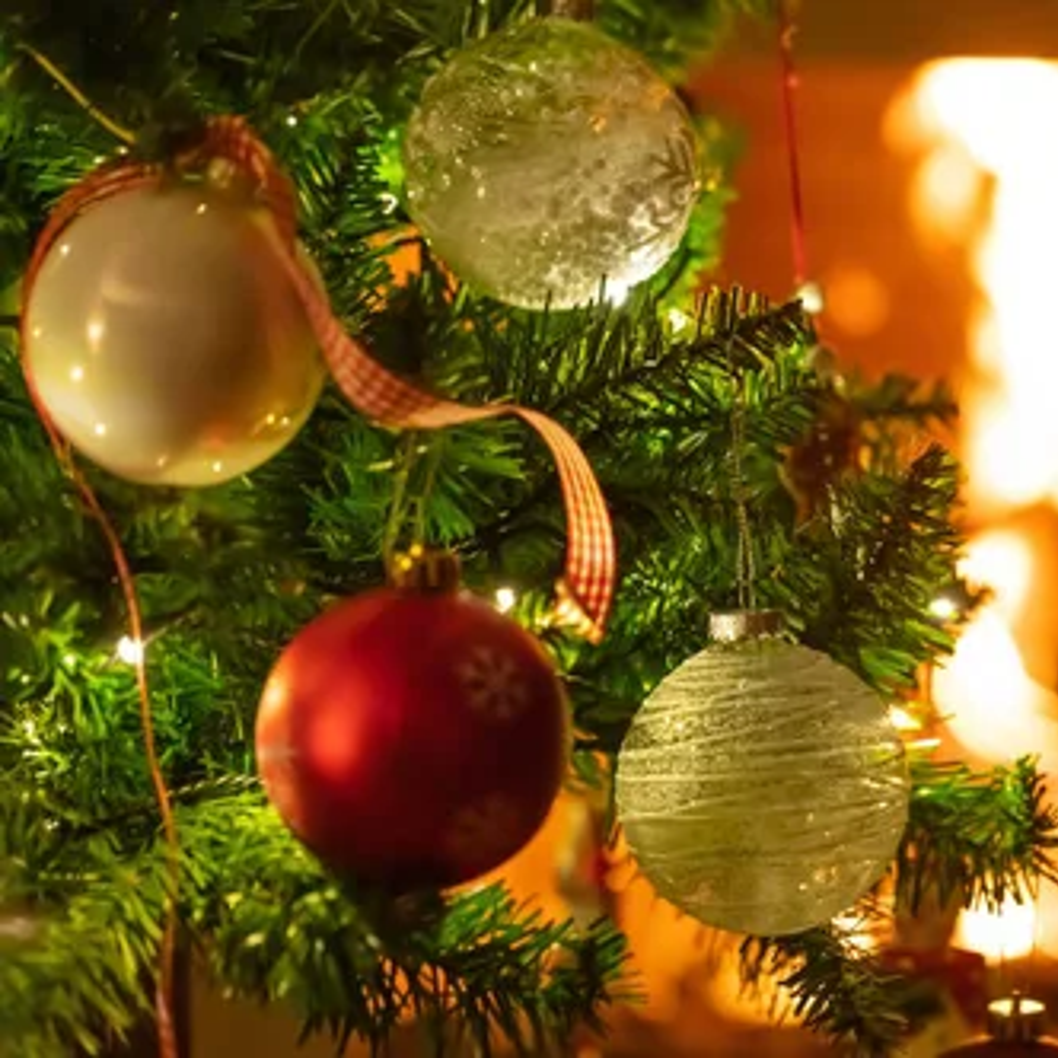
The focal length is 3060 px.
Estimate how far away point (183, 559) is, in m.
0.779
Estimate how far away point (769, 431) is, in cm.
96.8
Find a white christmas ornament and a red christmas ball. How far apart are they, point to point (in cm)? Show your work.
White christmas ornament: pixel (763, 785), depth ≈ 86.0 cm
Red christmas ball: pixel (412, 734), depth ≈ 75.3 cm
Offset across the image ≈ 8.2 cm
Depth offset = 86.0 − 75.3 = 10.7 cm
Straight-line distance = √(offset across the image² + depth offset²) = √(8.2² + 10.7²) = 13.5 cm
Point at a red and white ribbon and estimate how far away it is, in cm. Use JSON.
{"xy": [371, 374], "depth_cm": 78.3}
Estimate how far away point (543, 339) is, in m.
0.914
